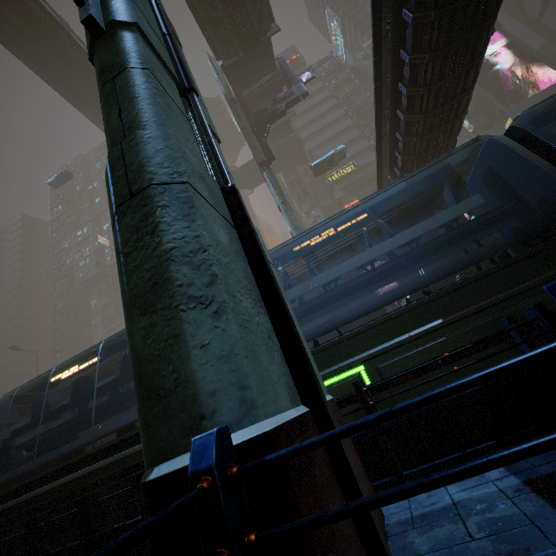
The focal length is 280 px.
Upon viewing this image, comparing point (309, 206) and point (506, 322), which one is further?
point (309, 206)

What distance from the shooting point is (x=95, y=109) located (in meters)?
34.5

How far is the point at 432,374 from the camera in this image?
4.61 metres

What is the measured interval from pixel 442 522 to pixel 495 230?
239 inches

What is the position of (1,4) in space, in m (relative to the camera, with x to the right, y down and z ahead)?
(-24.96, -24.65, 25.08)

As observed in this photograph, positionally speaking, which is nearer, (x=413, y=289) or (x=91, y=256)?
(x=413, y=289)

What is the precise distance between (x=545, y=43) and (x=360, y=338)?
92.1 metres

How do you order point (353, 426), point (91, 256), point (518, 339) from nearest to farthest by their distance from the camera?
point (353, 426) → point (518, 339) → point (91, 256)

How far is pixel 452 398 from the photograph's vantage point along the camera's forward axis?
3258 millimetres

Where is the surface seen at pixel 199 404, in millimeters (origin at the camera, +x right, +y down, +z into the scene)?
(-392, 630, 1386)

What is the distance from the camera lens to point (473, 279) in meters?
4.77

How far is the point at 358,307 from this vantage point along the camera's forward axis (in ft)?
18.1

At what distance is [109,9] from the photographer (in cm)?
327

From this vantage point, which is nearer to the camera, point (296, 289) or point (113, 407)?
point (296, 289)

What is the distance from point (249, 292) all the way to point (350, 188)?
4609 cm

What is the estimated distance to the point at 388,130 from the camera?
47.5 feet

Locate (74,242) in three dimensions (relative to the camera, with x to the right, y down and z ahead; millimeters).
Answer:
(-49327, -8519, 67312)

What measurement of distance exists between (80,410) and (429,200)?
22106 mm

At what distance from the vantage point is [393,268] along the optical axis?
625 cm

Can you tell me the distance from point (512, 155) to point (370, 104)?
5659 centimetres

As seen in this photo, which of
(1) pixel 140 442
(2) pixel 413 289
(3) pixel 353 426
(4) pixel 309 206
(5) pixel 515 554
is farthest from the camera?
(4) pixel 309 206

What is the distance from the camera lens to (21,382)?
65000 millimetres

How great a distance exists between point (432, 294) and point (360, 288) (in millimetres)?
1724
